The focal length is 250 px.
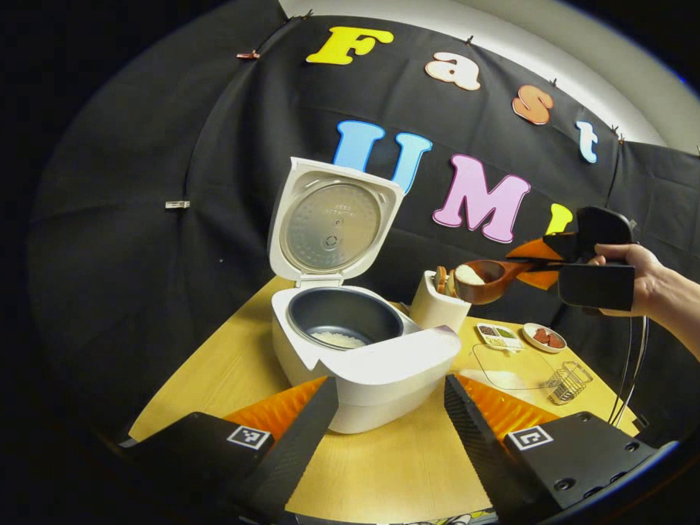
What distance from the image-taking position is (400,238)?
817 millimetres

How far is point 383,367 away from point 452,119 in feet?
2.95

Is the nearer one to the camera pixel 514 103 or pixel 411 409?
pixel 411 409

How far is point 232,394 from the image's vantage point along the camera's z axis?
318 millimetres

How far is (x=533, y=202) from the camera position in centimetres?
74.1

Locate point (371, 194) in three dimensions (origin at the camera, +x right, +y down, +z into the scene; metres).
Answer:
(0.036, -0.141, 0.433)

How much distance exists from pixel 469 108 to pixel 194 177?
3.382ft

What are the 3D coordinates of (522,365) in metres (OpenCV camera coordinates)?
(0.480, 0.340, 0.521)

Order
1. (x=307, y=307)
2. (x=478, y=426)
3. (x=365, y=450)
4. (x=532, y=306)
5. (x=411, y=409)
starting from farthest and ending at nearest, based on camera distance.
1. (x=532, y=306)
2. (x=307, y=307)
3. (x=411, y=409)
4. (x=365, y=450)
5. (x=478, y=426)

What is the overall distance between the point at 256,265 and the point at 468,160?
86.4 centimetres

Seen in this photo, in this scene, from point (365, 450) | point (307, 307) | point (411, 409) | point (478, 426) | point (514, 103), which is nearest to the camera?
point (478, 426)

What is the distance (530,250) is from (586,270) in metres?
0.20

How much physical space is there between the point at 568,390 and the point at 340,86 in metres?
1.26

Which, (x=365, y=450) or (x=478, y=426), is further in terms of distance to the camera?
(x=365, y=450)

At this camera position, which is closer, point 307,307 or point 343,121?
point 307,307

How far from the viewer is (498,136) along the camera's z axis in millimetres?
685

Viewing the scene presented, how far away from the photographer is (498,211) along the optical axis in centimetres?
76.6

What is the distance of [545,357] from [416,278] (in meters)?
0.57

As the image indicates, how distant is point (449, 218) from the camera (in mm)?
789

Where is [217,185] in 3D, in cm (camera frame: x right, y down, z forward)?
(-48.2, -30.5, 74.9)

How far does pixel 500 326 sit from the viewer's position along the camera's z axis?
736 mm

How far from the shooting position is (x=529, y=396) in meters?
0.37

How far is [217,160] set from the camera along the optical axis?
0.72 m
